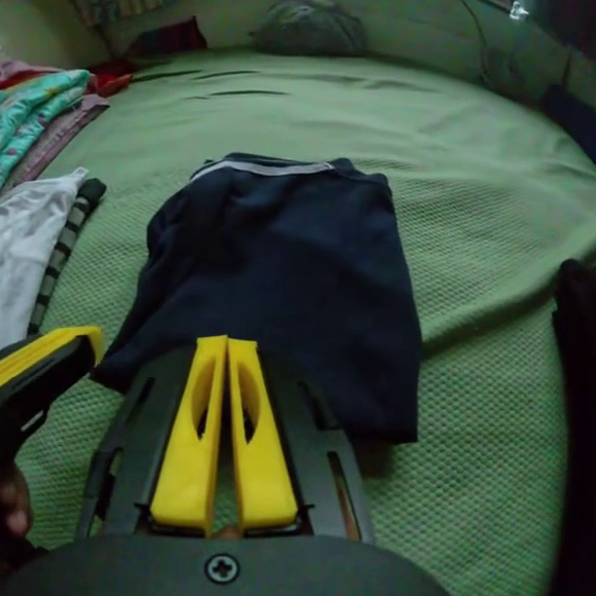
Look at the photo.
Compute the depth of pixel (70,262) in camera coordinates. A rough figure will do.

It's about 273 mm away.

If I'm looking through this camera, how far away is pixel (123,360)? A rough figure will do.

That's 169 mm.

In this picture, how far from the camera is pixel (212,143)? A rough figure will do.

I'd say 424 mm.

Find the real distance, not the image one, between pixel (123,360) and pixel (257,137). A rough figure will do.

Close to 405 mm.

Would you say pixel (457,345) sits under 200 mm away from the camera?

No

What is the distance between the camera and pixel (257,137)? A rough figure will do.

I'd estimate 433 mm.

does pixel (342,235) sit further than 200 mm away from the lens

Yes

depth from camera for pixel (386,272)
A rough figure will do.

255 mm from the camera.

